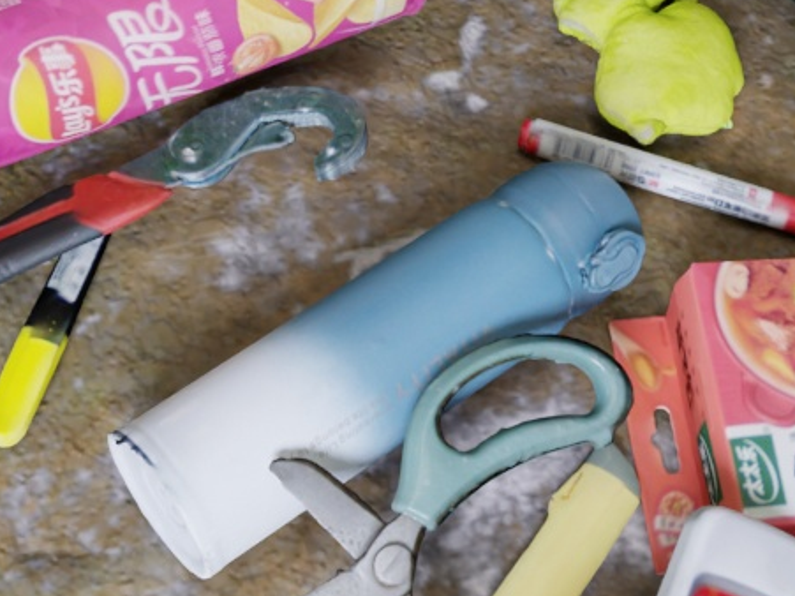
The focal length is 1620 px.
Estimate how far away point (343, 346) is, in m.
0.58
